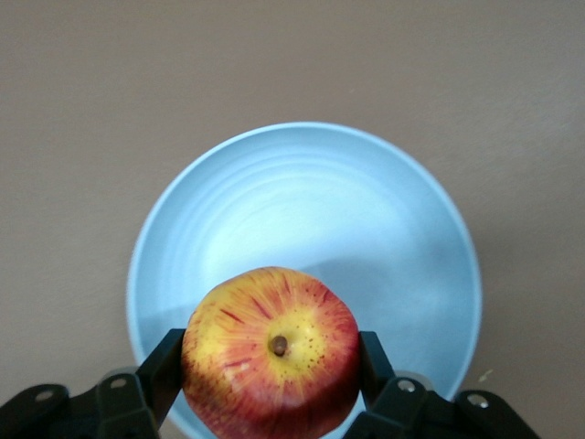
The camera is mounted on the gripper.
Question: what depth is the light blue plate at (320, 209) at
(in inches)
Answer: 8.9 inches.

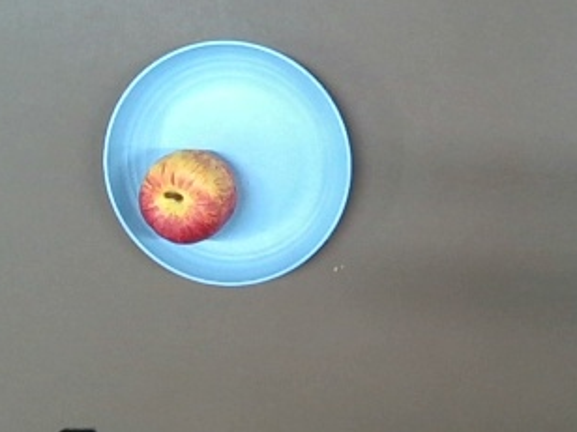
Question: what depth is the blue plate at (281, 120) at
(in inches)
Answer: 23.6 inches.

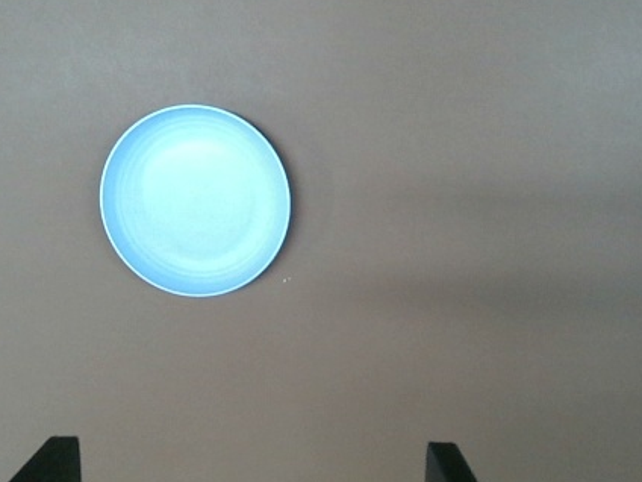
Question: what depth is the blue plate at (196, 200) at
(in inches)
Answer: 24.4 inches.

